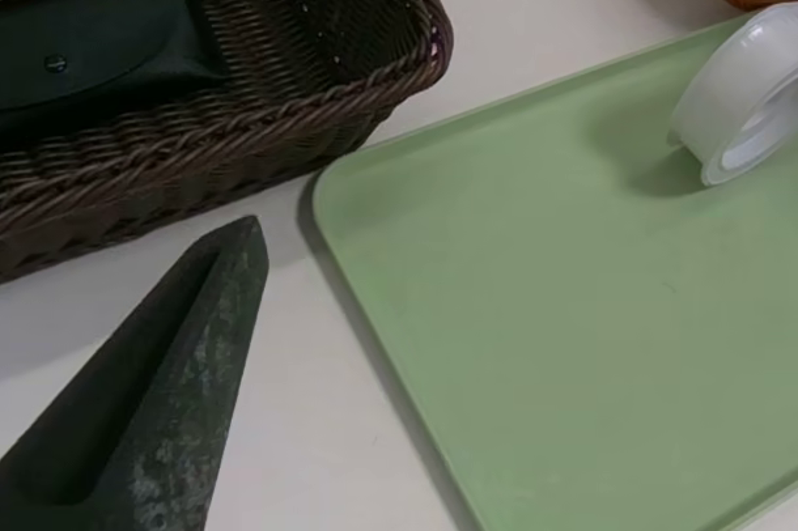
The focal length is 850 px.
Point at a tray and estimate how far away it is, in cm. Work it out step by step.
Location: (637, 323)
Edges: (574, 76), (791, 490)
Size in the image = sqrt((791 - 574)**2 + (490 - 76)**2) = 467 px
Actual size ~ 27.2 cm
Depth = focal length * actual size / size in the image = 850 * 27.2 / 467 = 49.5 cm
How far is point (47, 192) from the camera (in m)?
0.33
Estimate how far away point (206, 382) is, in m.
0.10
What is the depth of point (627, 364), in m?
0.44
